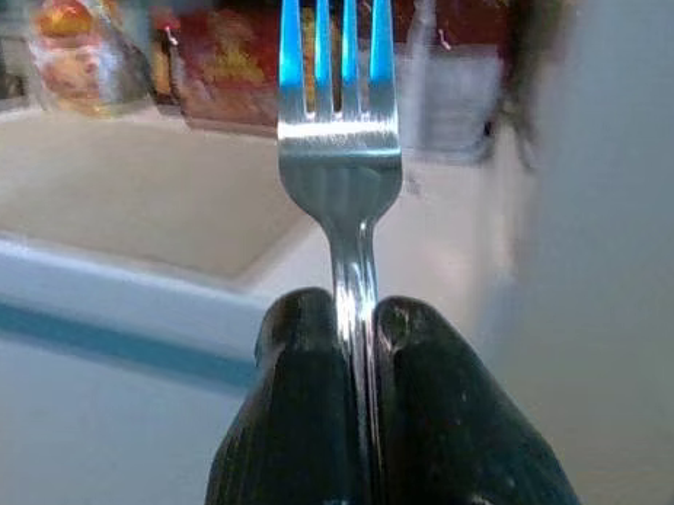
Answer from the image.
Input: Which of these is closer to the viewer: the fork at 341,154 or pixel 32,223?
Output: Should be the fork at 341,154.
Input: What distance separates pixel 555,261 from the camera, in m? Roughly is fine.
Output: Its depth is about 0.25 m.
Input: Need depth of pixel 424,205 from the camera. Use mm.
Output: 443 mm, roughly.
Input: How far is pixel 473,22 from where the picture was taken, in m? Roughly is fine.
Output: 0.55 m.
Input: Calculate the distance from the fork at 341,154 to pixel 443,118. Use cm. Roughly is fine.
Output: I'd say 49 cm.
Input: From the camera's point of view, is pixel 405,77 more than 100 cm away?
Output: No
